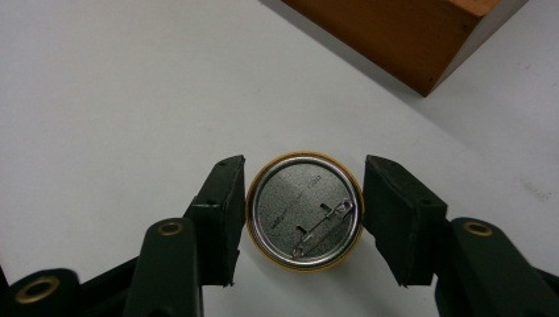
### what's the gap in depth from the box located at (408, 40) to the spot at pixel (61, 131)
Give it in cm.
Approx. 2.1 centimeters

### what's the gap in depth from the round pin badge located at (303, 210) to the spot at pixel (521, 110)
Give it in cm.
Approx. 5.7 centimeters

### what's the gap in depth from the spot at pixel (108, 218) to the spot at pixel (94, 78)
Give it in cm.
Approx. 3.9 centimeters

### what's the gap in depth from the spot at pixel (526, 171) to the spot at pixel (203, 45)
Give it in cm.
Approx. 4.7 centimeters

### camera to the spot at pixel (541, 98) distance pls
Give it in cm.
Approx. 15.0 centimeters

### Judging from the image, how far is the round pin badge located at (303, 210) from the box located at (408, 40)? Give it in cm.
Approx. 10.3 centimeters

